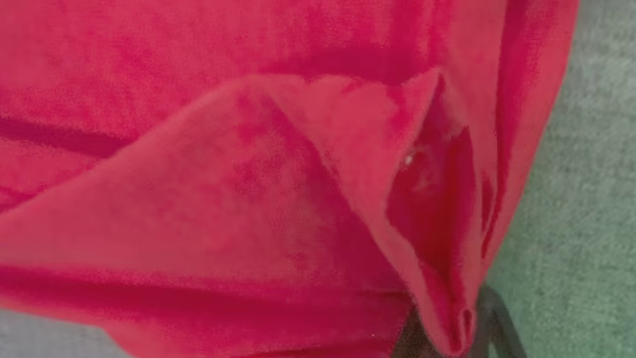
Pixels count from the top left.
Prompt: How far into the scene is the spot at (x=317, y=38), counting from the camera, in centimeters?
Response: About 10.0 cm

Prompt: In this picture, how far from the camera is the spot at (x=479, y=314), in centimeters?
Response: About 8.4 cm

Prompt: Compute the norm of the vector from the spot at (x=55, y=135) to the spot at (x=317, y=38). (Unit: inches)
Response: About 2.3 in

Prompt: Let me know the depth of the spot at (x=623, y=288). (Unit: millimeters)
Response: About 83 mm

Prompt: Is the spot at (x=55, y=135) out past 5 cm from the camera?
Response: Yes

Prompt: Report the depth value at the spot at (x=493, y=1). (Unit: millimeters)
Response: About 84 mm

